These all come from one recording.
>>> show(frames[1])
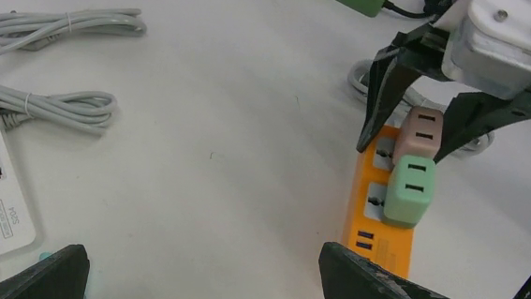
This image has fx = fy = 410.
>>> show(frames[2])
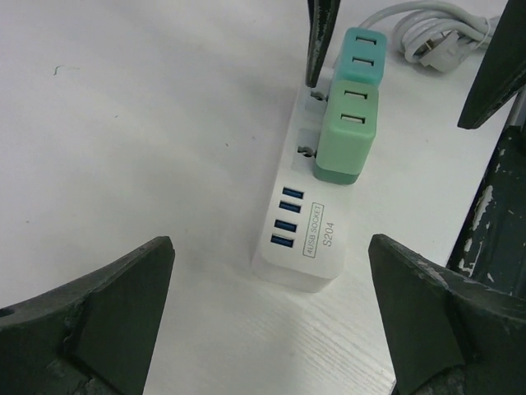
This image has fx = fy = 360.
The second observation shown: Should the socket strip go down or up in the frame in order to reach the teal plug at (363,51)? Up
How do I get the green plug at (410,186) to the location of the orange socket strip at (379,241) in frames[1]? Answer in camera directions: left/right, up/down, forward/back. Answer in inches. 0.4 inches to the left, 1.7 inches down, 1.2 inches forward
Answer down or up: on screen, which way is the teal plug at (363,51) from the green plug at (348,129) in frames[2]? Up
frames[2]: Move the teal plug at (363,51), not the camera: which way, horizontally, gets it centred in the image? Left
